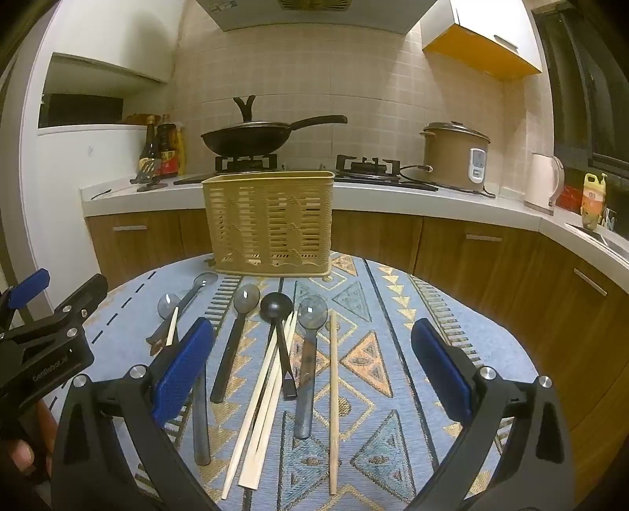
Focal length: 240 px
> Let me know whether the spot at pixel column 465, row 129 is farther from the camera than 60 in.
No
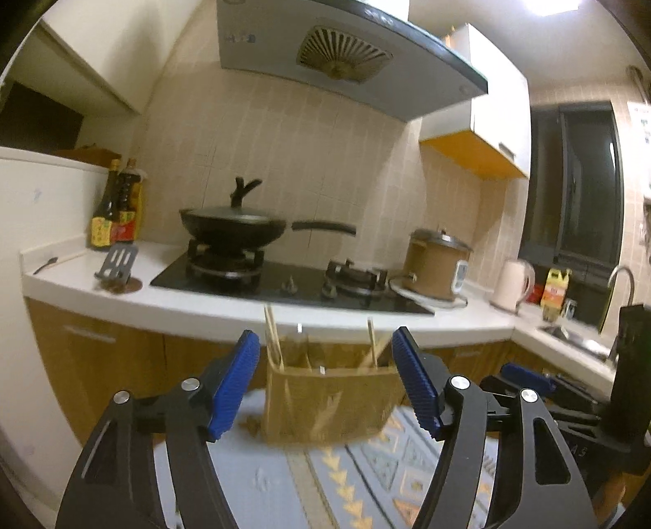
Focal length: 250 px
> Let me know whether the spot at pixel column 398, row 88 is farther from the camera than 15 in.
Yes
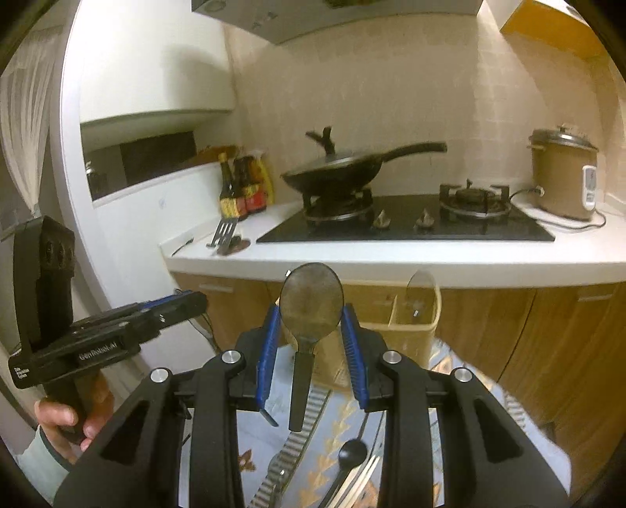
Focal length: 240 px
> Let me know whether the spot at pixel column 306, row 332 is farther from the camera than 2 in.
Yes
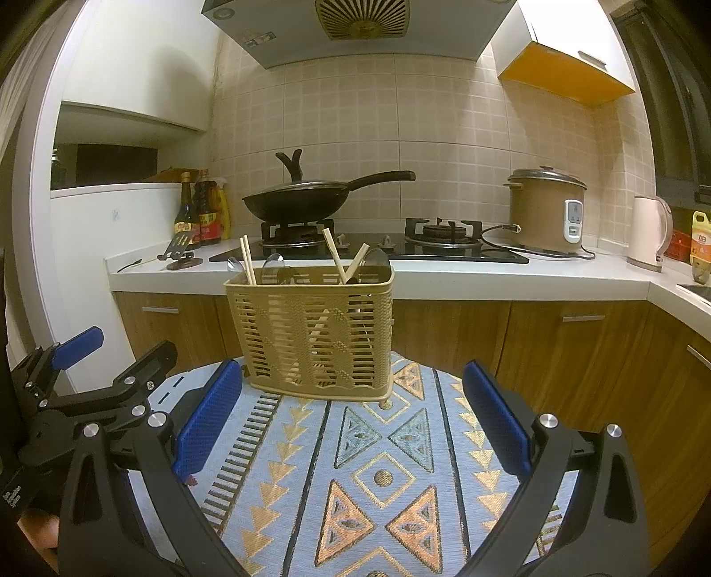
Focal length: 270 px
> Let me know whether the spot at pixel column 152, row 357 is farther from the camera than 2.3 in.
Yes
